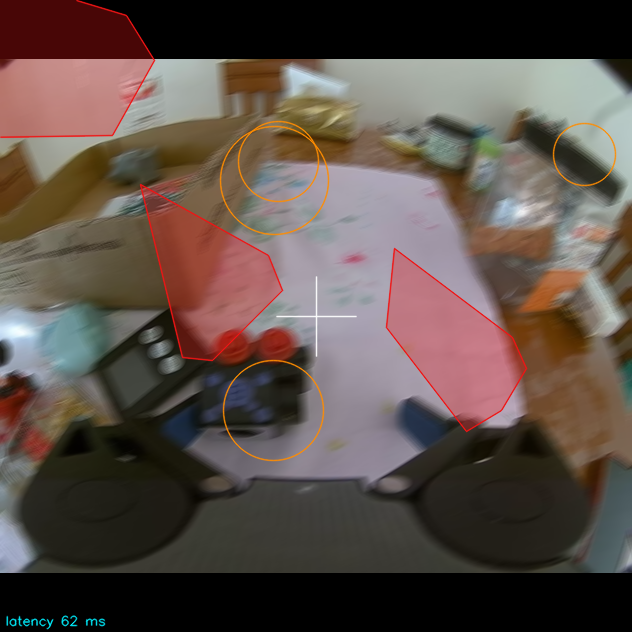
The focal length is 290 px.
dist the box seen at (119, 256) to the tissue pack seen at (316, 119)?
39.4 cm

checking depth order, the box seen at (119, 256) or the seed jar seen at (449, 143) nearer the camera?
the box

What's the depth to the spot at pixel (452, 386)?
15.7 cm

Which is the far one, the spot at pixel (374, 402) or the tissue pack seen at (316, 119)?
the tissue pack seen at (316, 119)

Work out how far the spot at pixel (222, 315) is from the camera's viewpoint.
18.2 cm

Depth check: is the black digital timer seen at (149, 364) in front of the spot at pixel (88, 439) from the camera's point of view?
no

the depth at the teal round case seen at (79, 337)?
14.6 cm

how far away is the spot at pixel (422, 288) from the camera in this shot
20.2 cm

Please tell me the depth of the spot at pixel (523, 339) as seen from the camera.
17.9 cm

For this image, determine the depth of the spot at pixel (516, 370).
16.3 cm

